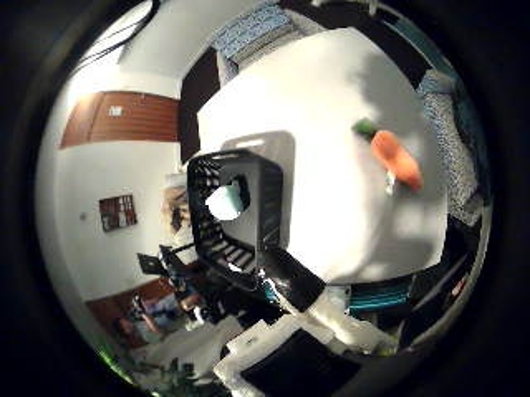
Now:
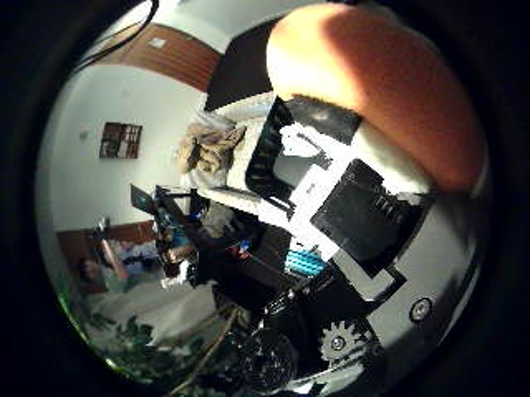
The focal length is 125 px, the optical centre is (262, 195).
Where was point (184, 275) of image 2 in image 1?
[200, 318]
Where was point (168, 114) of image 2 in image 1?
[151, 175]
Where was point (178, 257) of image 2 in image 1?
[189, 306]
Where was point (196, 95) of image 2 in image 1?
[169, 148]
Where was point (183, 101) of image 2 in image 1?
[159, 159]
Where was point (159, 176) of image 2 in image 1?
[163, 231]
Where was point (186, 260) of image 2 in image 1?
[196, 307]
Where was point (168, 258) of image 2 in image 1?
[181, 308]
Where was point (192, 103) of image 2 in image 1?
[169, 158]
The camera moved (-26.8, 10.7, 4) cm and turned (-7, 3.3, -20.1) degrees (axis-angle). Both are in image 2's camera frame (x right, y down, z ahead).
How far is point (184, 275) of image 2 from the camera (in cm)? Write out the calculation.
In image 1: (200, 318)
Lens distortion: too large to triangulate
Estimated depth ≈ 59.4 cm
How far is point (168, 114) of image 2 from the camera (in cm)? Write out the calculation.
In image 1: (151, 175)
Lens distortion: too large to triangulate
Estimated depth ≈ 164.3 cm
